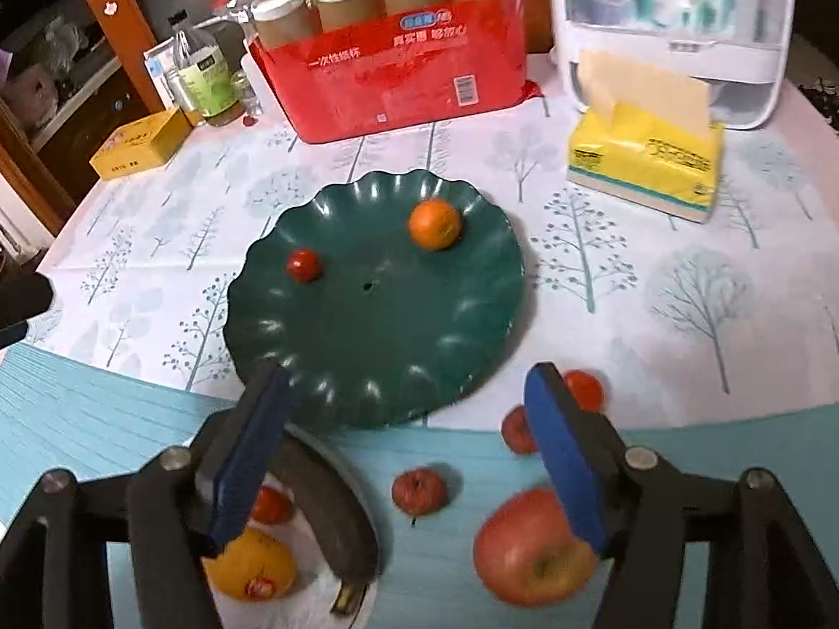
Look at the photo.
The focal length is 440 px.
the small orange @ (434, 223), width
4.2cm

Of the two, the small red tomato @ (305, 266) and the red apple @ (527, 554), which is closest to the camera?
the red apple

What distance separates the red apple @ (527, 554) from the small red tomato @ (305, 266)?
27.4cm

